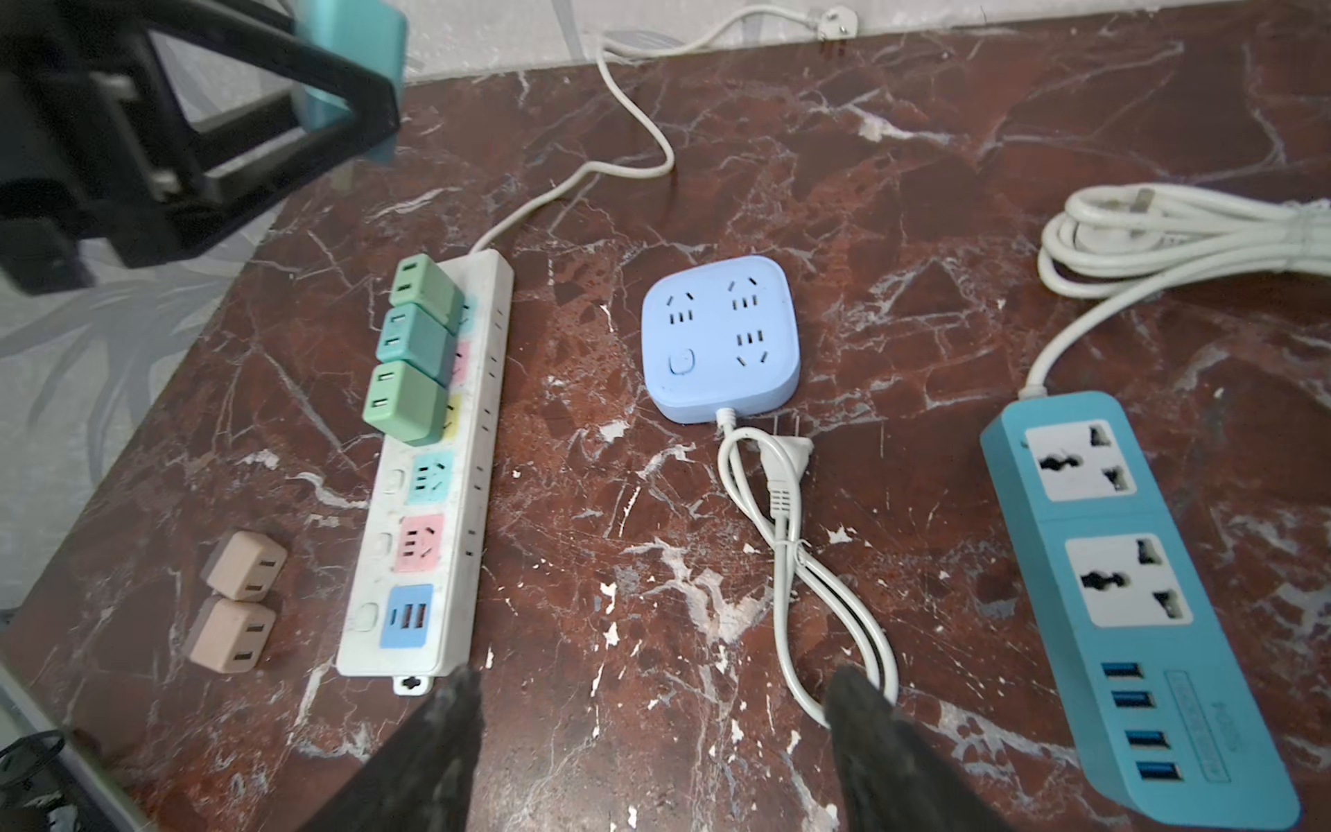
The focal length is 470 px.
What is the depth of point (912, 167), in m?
0.34
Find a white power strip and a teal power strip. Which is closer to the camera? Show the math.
White power strip: at (418, 564), depth ~ 30.2 cm
Teal power strip: at (1176, 749), depth ~ 17.4 cm
Compare the depths: 17.4 < 30.2
Answer: teal power strip
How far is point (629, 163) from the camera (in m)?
0.43
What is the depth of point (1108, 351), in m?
0.26
